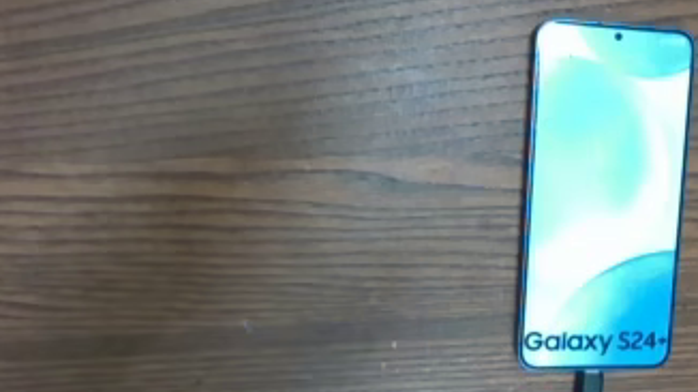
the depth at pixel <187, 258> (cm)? 30.7
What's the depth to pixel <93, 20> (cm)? 29.9
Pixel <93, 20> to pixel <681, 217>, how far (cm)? 26.8
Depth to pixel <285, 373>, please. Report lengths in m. 0.313
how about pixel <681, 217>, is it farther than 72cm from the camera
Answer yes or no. no
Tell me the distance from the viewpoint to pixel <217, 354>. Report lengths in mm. 311
